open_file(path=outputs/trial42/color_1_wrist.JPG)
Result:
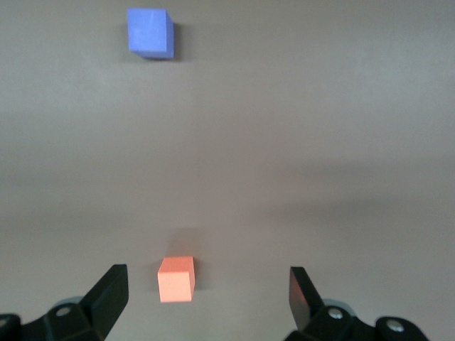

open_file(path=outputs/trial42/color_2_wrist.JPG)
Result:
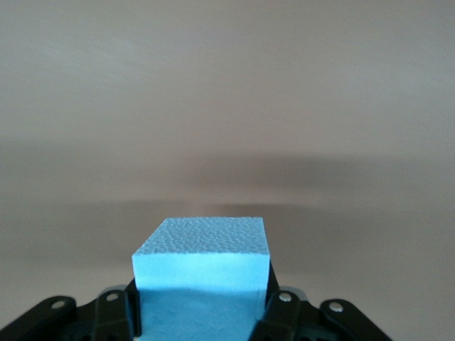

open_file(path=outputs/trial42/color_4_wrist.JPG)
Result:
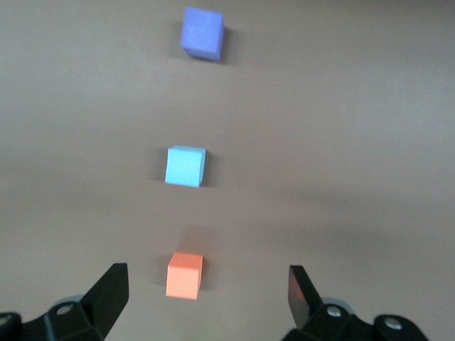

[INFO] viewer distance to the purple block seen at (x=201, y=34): 43.5 cm
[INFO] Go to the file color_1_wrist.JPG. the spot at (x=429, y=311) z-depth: 60.1 cm
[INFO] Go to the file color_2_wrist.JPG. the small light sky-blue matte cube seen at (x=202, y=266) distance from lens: 11.5 cm
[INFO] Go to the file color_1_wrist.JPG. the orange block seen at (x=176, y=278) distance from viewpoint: 51.6 cm
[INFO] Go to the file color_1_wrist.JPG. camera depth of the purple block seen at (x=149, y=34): 41.9 cm
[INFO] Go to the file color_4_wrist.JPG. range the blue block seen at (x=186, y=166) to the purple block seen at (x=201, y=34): 21.4 cm
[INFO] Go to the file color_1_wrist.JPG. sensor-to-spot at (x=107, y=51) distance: 47.7 cm
